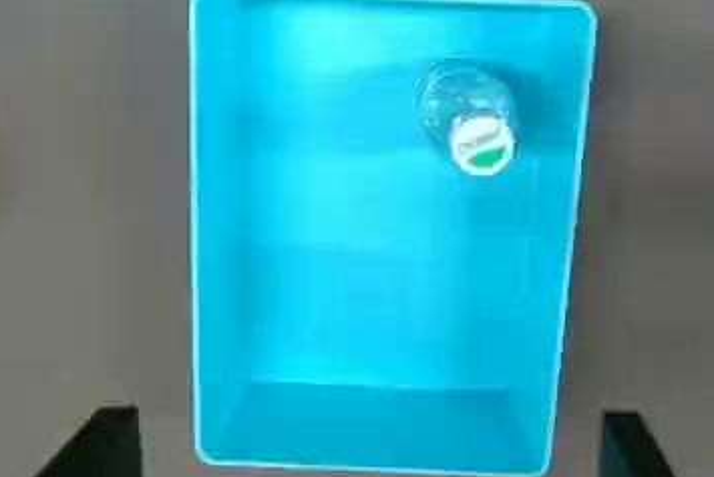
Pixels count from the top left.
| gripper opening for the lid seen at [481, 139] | 3 cm |
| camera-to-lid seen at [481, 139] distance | 40 cm |
